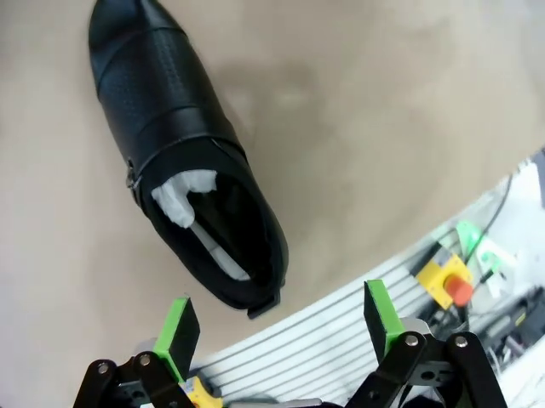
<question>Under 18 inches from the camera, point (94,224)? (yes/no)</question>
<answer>yes</answer>
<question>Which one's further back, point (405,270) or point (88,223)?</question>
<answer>point (405,270)</answer>
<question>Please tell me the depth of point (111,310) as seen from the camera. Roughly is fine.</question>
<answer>11 inches</answer>
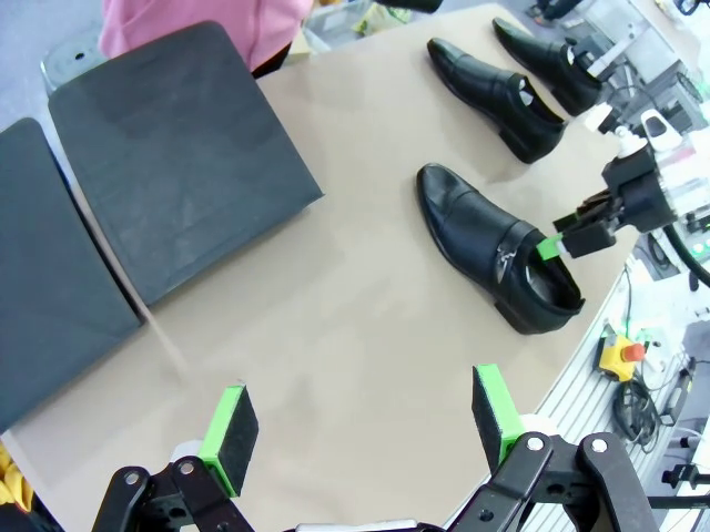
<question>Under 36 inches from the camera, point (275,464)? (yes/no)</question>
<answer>yes</answer>
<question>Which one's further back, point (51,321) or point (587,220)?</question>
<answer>point (587,220)</answer>
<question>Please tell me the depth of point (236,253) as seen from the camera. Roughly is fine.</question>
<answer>17 inches</answer>
